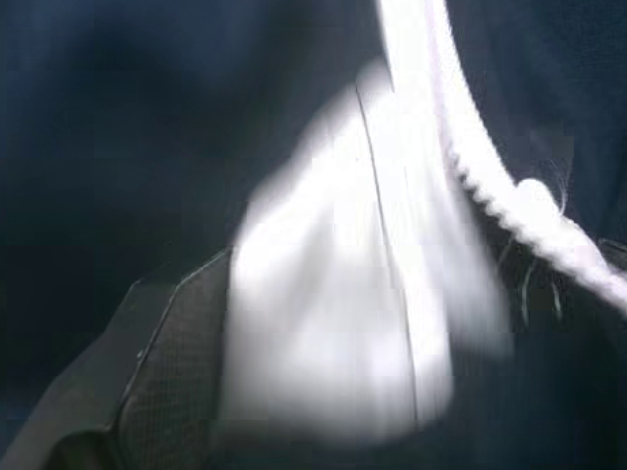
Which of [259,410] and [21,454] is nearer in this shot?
[21,454]

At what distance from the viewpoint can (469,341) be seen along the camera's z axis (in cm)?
9.3

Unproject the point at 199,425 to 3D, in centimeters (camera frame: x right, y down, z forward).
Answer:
(-1.7, 2.8, 8.1)

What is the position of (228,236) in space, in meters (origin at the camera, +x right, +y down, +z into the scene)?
(-0.015, 0.000, 0.100)

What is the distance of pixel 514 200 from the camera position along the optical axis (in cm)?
8.9

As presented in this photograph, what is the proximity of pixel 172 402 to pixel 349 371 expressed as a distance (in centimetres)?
3.3

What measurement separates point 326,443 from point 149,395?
35 millimetres

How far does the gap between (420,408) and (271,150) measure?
0.178 ft

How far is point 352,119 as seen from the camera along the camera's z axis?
0.102 m

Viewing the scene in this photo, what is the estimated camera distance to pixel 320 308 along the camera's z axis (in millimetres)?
97

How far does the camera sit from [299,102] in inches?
4.07

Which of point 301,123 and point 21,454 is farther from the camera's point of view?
point 301,123

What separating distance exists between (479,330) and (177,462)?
0.053 m

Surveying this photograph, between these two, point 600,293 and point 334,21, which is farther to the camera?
point 334,21

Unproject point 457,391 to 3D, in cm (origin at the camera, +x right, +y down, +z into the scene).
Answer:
(2.5, 2.7, 9.2)

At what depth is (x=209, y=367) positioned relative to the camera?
0.086 meters

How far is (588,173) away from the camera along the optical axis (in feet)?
0.300

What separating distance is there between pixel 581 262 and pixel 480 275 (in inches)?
0.73

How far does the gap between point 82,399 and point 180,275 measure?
0.91 inches

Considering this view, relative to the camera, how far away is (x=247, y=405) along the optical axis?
9.0 centimetres

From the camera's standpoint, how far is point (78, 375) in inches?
2.58
